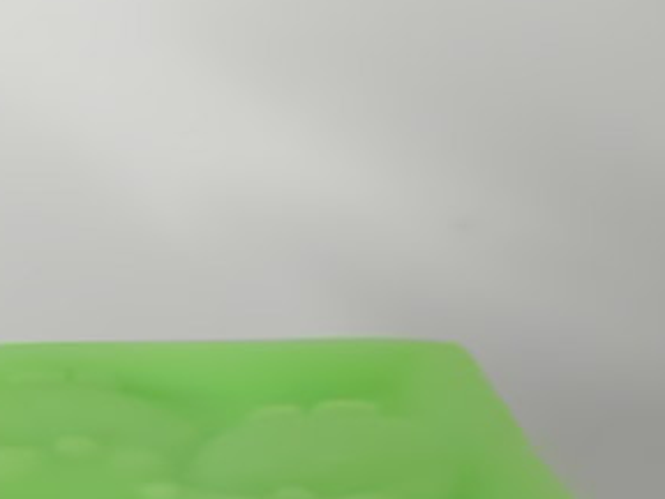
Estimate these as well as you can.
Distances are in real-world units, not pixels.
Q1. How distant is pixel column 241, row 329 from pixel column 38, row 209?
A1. 0.049 metres

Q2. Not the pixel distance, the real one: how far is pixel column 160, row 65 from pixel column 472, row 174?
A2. 0.067 metres

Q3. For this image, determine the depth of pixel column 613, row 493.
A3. 0.262 metres

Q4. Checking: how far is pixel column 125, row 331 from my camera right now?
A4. 0.244 metres

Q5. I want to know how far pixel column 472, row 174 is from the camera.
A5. 0.247 metres

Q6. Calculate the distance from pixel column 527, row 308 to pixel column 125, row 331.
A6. 0.085 metres

